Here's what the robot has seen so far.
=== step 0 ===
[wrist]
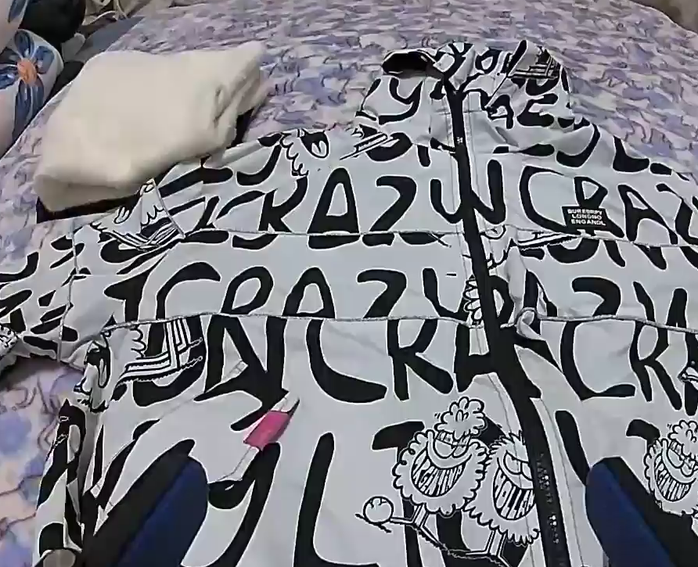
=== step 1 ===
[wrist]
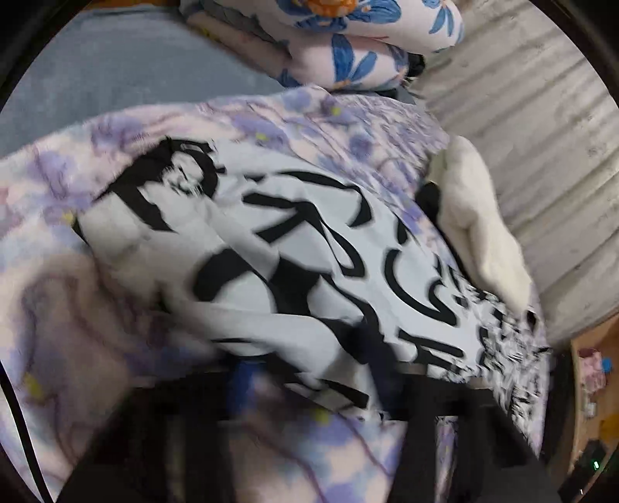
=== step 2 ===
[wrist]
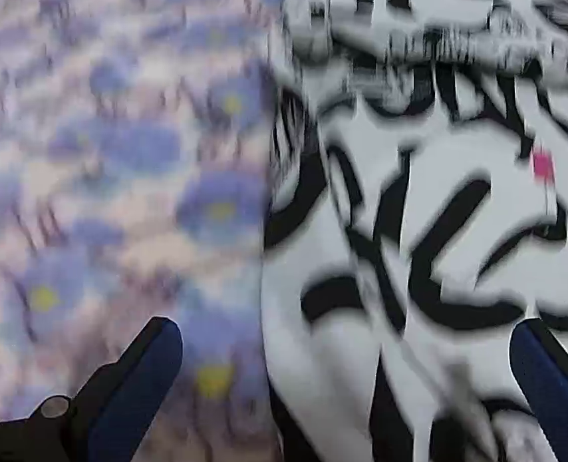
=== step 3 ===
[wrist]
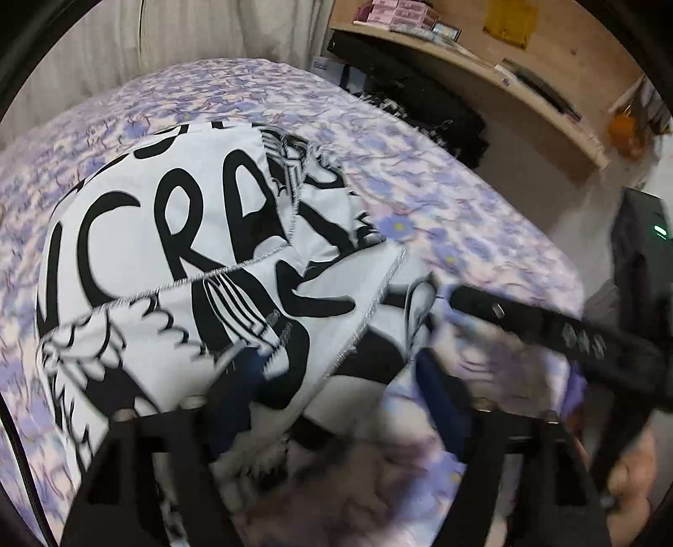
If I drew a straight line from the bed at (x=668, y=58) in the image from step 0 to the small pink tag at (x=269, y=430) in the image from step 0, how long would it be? 95.0 centimeters
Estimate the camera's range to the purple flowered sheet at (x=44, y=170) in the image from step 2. 20.2 centimeters
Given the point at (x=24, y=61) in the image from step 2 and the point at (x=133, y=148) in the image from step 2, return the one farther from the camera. The point at (x=24, y=61) in the image from step 2
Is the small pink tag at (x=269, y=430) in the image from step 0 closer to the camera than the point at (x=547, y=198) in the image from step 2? No
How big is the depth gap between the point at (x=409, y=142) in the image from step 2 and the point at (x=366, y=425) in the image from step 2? 8.0 centimeters
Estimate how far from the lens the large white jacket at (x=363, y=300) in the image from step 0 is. 37.8 centimeters
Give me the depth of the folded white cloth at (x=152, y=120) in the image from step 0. 51.1 centimeters
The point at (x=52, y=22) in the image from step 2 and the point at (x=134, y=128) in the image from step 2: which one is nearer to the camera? The point at (x=134, y=128) in the image from step 2
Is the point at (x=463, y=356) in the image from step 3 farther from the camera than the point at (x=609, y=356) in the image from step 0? No
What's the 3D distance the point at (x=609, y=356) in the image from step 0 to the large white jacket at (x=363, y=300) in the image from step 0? 19.1 centimeters
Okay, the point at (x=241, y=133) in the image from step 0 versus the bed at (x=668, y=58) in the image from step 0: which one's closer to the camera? The point at (x=241, y=133) in the image from step 0
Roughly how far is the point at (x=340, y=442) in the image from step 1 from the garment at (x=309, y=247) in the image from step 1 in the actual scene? 10.6 centimeters
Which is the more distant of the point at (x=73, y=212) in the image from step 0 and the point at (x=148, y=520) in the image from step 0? The point at (x=73, y=212) in the image from step 0
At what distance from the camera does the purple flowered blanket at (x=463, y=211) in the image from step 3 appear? 35.5 centimeters
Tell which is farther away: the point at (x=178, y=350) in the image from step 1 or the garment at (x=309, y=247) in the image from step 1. The garment at (x=309, y=247) in the image from step 1
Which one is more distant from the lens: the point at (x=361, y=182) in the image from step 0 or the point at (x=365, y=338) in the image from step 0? The point at (x=361, y=182) in the image from step 0
